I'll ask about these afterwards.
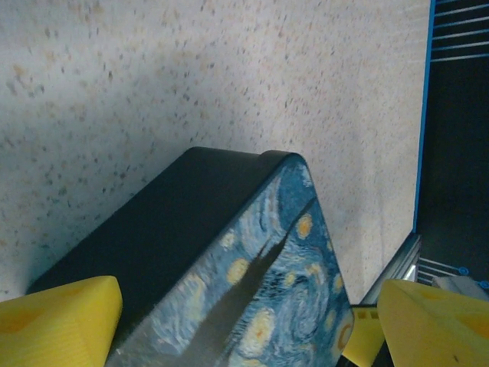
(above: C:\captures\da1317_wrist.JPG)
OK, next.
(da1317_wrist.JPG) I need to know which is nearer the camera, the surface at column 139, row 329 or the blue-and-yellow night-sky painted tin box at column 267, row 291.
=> the surface at column 139, row 329
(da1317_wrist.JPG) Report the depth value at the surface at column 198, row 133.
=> 18.7 centimeters
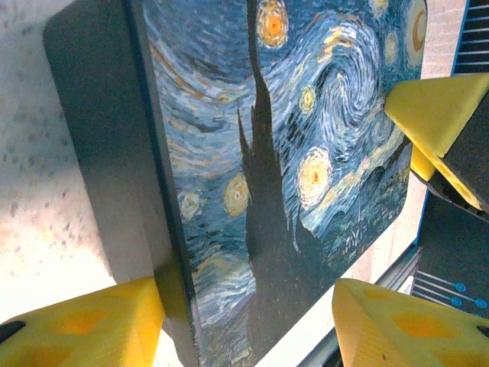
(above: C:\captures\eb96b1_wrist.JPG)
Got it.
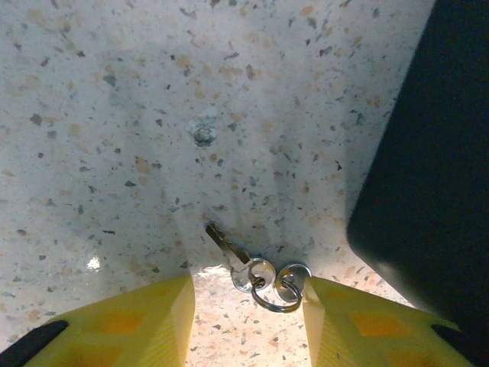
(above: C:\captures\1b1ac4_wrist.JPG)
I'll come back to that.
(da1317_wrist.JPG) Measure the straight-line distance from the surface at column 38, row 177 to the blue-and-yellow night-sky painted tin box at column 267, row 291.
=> 11.4 centimeters
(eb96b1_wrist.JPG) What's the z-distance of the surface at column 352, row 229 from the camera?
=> 14.3 centimeters
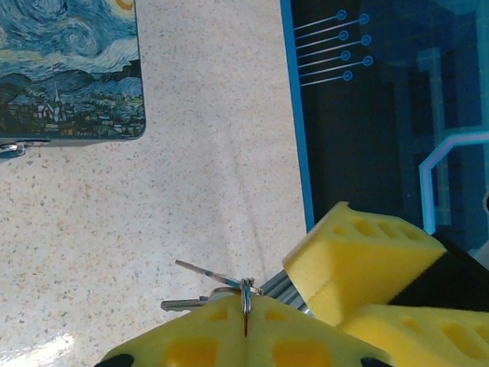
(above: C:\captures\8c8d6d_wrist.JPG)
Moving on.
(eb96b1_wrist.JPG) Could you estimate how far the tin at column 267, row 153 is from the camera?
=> 8.6 centimeters
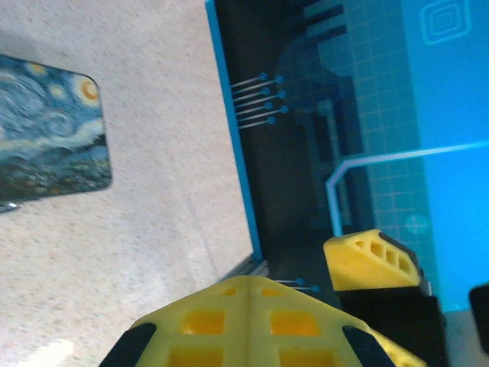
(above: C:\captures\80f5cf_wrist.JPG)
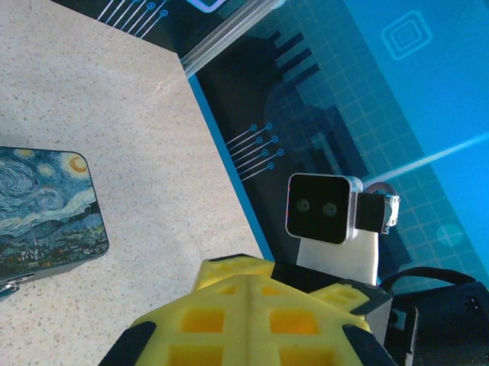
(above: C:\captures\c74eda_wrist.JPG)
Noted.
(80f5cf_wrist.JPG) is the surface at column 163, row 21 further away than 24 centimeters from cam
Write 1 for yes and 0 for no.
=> 1
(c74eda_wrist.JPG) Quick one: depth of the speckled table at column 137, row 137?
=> 55.1 centimeters
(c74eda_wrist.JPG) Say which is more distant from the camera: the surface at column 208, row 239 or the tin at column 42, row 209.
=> the surface at column 208, row 239
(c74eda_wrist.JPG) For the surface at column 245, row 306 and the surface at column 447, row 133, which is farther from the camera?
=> the surface at column 447, row 133
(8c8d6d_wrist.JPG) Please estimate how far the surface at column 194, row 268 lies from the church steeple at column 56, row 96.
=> 25.5 centimeters
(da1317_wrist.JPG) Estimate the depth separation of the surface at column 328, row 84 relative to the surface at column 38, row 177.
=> 15.8 centimeters
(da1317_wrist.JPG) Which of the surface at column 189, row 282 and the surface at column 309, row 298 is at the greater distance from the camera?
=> the surface at column 309, row 298
